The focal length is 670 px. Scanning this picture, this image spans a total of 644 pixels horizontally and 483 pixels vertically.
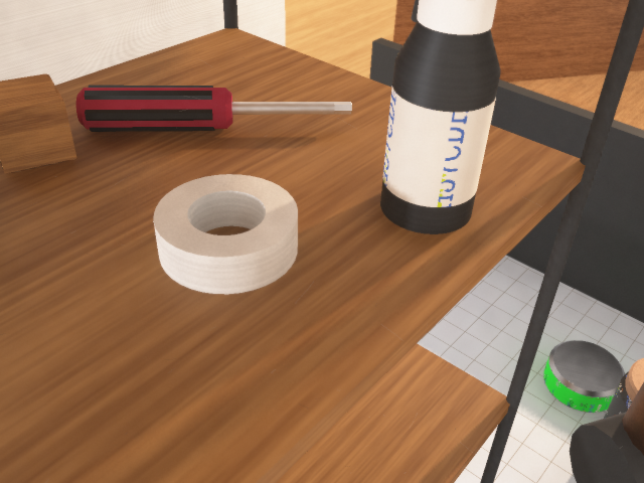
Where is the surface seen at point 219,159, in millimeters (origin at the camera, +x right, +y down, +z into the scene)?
(-53, -42, 347)

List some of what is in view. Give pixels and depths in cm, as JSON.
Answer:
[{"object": "can", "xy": [583, 375], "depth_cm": 73.4}, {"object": "screwdriver", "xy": [179, 108], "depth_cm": 35.5}, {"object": "bottle", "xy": [440, 116], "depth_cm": 26.6}]

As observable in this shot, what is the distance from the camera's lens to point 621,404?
1.970 ft

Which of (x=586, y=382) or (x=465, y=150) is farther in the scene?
(x=586, y=382)

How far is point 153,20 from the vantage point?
88.9 cm

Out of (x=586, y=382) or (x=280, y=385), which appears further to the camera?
(x=586, y=382)

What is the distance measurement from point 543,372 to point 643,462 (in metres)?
0.32

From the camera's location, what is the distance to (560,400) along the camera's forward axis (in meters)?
0.74

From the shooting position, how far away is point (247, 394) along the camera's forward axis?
22.7 centimetres

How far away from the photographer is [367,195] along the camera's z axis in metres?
0.33

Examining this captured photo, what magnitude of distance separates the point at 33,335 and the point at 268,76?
241 millimetres

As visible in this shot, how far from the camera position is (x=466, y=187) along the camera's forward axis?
0.29m

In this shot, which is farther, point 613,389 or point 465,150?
point 613,389

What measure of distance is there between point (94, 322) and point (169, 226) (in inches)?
1.83

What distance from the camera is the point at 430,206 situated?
29.3cm

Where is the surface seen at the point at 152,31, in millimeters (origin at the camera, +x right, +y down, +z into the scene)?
(-225, -279, 896)

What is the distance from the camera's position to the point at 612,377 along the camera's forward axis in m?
0.73

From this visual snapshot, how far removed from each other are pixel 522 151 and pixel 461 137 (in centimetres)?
10.8
